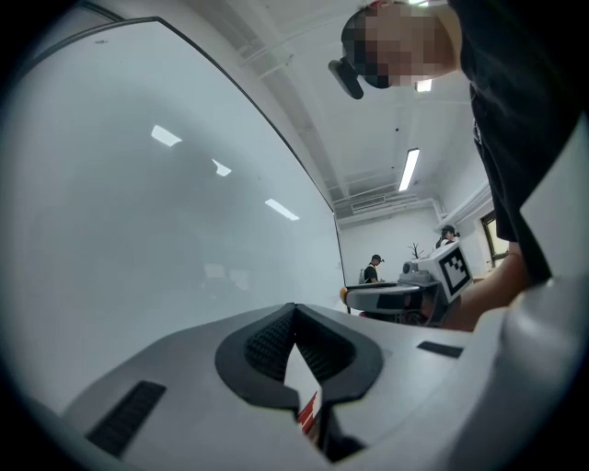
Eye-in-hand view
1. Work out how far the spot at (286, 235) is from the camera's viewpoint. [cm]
That's 32.3cm.
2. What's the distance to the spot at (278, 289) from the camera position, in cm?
It's roughly 25.3cm from the lens.
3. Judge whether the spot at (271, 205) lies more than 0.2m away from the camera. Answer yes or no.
yes
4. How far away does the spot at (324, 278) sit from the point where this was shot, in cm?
The depth is 52.3cm.
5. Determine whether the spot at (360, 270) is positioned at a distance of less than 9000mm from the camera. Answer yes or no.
yes
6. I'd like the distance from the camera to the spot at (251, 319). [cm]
It's 7.9cm away.
